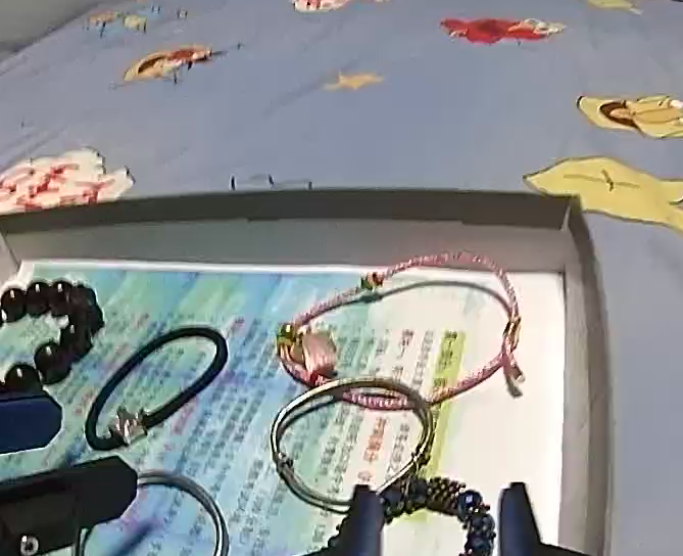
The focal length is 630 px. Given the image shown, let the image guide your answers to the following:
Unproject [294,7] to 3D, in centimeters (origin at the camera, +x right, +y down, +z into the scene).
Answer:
(-6.9, -35.2, 76.6)

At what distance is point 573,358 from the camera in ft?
0.581

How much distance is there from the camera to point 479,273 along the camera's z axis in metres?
0.234

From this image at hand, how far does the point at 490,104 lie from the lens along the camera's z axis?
1.347 feet

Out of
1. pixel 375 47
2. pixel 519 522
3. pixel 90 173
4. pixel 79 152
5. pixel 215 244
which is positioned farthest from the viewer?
pixel 375 47

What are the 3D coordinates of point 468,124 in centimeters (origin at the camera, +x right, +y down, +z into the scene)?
(7.7, -9.8, 38.2)

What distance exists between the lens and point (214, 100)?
492 mm

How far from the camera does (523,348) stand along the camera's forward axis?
198 mm

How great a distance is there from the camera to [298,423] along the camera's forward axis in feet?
0.626

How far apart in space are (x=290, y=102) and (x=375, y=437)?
336 millimetres

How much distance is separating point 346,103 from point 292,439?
309 millimetres

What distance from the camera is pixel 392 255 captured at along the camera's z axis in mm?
245

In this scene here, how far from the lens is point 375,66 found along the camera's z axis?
51.7cm

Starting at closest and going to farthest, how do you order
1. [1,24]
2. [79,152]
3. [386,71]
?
[79,152] → [386,71] → [1,24]

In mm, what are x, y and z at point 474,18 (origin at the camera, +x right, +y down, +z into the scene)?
(137, -290, 644)

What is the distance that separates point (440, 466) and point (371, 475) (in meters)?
0.020

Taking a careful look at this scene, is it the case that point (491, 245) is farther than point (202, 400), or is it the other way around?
point (491, 245)

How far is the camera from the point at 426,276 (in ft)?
0.783

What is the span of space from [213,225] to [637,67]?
15.45 inches

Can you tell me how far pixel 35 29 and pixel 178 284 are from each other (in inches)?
33.82

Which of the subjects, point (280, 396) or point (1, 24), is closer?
point (280, 396)

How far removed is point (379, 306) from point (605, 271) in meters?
0.091

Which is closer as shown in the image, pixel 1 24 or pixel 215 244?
pixel 215 244
